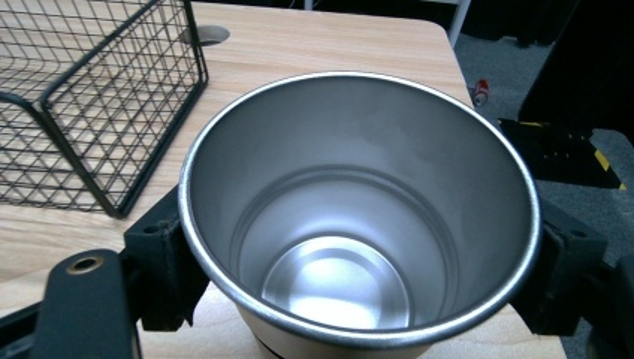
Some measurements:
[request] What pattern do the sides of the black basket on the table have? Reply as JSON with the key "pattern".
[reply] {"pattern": "grid"}
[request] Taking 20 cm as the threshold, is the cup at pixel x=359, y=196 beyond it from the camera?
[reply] No.
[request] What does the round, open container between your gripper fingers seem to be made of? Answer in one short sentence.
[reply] It seems to be made of metal, probably stainless steel.
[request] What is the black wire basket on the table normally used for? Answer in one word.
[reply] Storage
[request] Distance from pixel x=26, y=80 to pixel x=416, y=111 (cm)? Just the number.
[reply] 31.9
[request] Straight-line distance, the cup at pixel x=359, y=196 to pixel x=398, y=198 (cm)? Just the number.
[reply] 1.5
